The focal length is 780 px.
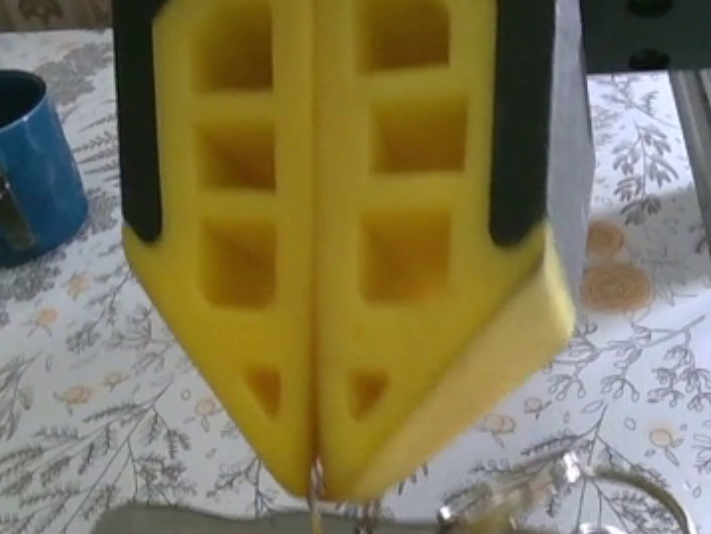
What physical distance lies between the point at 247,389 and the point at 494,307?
3.0 cm

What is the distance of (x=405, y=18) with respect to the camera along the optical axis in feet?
0.28

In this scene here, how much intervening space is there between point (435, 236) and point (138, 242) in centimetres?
3.5

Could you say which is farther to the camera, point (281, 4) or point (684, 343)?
point (684, 343)

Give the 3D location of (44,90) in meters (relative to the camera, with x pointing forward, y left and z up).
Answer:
(0.450, 0.176, 0.099)

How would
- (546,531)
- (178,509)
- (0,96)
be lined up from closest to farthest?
(546,531) < (178,509) < (0,96)

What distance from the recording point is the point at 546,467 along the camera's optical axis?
31.2 cm

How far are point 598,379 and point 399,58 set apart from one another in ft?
0.94

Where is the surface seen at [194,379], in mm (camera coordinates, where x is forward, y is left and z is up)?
(375, 78, -55)

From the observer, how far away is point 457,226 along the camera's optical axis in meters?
0.08

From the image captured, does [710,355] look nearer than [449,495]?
No

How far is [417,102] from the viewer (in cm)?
8.1

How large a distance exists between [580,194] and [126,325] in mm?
352

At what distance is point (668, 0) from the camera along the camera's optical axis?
114mm

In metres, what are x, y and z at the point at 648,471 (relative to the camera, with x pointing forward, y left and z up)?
(0.304, -0.118, -0.082)

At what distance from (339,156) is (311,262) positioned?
12mm

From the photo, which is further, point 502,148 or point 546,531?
point 546,531

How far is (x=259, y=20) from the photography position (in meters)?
0.09

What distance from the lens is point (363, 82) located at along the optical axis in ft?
0.27

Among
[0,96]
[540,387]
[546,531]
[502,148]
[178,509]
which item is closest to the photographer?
[502,148]

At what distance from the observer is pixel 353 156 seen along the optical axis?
0.08 meters

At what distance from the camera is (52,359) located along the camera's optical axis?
39.7 cm

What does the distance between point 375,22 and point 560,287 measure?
0.03m
